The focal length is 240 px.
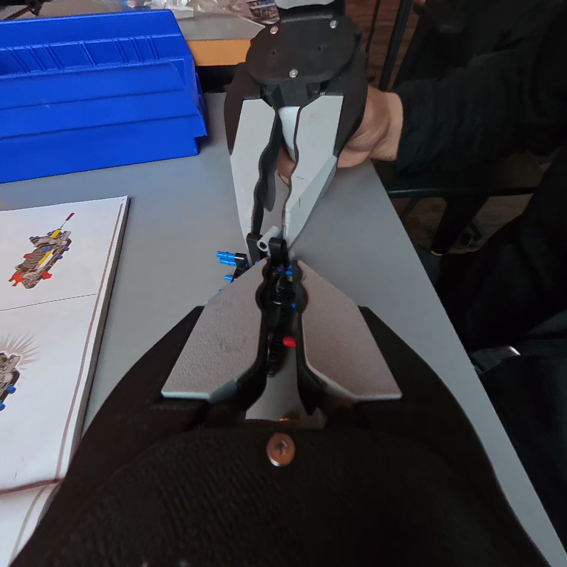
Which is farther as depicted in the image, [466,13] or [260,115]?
[466,13]

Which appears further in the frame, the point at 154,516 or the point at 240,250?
the point at 240,250

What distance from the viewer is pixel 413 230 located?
1166mm

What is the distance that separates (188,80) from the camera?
0.32 meters

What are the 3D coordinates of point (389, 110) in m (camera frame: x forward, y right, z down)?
(0.238, 0.106, -0.173)

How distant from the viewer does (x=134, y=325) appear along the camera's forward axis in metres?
0.20

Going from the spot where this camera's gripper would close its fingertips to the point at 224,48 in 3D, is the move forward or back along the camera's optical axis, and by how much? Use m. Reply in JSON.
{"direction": "forward", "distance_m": 0.226}

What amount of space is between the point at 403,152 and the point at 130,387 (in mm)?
326

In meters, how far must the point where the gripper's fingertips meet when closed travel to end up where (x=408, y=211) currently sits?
1.14

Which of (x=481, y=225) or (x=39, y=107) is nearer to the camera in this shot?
(x=39, y=107)

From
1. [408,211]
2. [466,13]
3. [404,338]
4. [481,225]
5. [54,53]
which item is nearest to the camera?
[404,338]

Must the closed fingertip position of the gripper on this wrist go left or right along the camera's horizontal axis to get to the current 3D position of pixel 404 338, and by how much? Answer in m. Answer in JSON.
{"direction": "right", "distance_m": 0.097}

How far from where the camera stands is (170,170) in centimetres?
31.0

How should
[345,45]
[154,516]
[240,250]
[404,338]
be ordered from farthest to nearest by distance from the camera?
[240,250] → [404,338] → [345,45] → [154,516]

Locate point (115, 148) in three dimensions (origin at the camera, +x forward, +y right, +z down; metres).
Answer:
(0.294, -0.208, -0.167)

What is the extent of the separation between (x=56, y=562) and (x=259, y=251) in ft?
0.42

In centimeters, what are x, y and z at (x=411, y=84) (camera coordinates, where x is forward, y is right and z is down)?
(25.1, 13.5, -21.0)

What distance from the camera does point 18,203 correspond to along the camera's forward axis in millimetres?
278

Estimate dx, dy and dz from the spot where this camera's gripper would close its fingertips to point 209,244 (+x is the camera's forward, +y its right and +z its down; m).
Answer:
(0.092, -0.076, -0.025)

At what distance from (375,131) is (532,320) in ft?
0.66

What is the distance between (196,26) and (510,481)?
67.7 cm

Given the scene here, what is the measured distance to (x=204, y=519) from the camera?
0.04 meters

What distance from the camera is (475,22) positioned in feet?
2.22

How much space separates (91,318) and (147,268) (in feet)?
0.20

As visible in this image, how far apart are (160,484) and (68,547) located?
0.046 feet

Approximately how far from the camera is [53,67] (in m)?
0.35

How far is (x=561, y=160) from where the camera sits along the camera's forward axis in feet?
0.63
